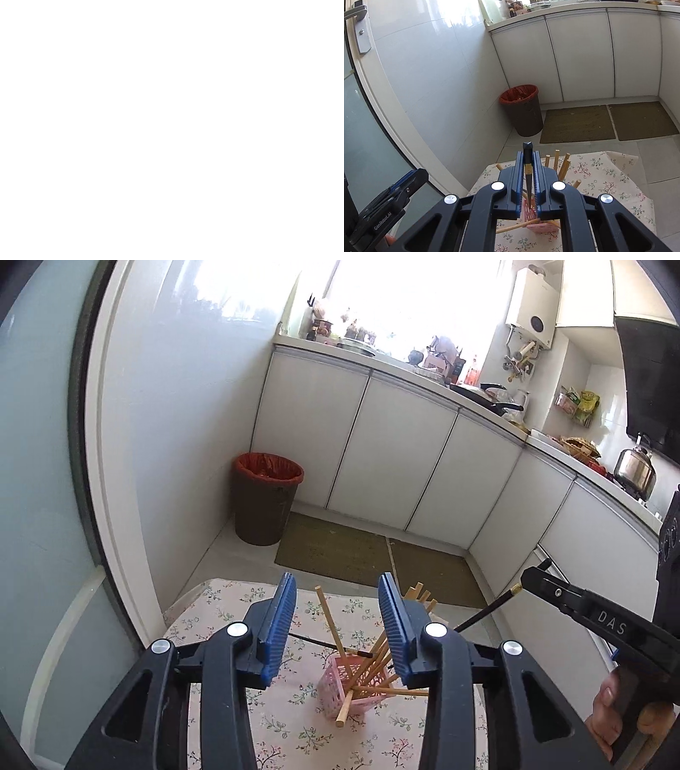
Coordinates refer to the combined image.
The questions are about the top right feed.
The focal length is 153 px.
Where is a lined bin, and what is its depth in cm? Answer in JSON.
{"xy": [523, 109], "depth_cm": 92.9}
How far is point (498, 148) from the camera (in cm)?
98.5
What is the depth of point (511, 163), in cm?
55.7
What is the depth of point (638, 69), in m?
0.820
